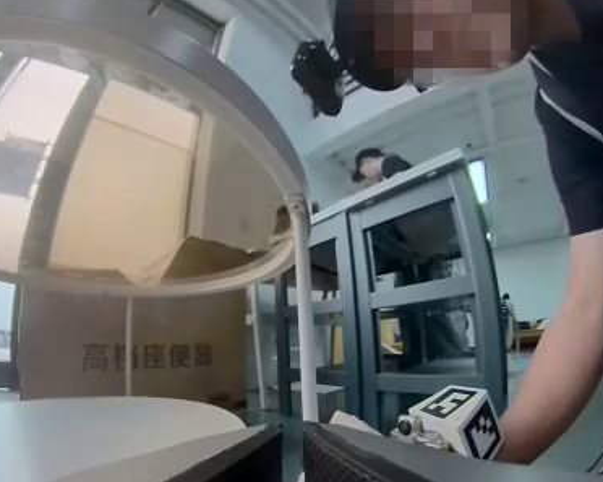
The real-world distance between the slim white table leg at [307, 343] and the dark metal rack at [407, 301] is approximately 56.7 centimeters.
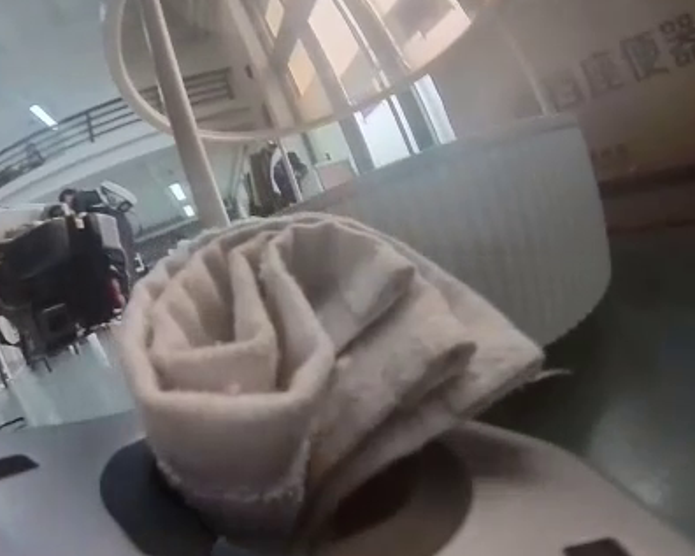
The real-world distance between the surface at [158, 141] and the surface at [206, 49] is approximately 233.5 centimeters.
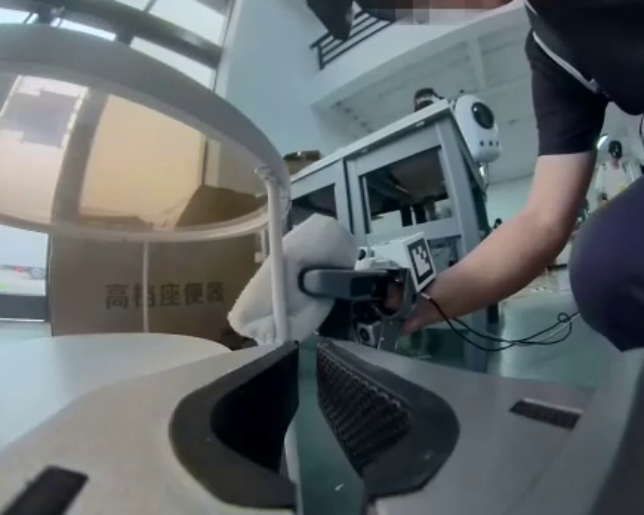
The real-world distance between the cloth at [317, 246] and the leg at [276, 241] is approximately 4.7 centimeters.
